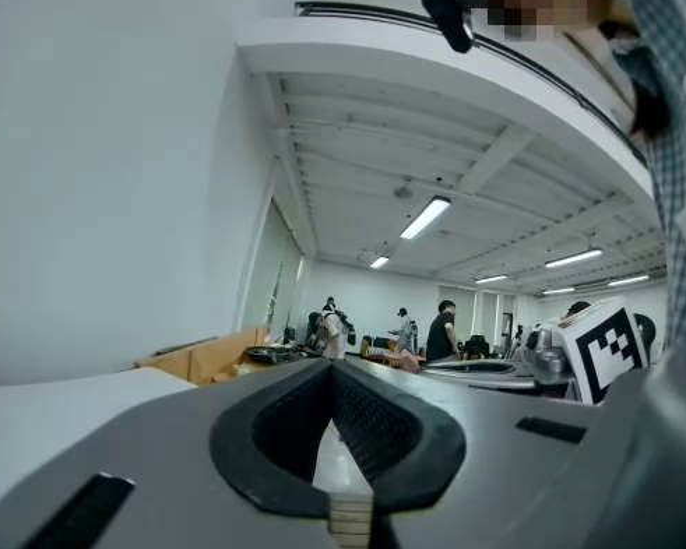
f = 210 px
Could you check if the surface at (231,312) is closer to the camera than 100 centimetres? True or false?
False.
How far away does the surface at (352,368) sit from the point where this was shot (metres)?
0.103
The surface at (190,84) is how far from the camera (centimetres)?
56.6
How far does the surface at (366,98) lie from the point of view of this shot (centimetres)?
132.3
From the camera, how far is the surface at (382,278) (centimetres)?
510.5
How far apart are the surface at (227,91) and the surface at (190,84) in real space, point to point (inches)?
12.6
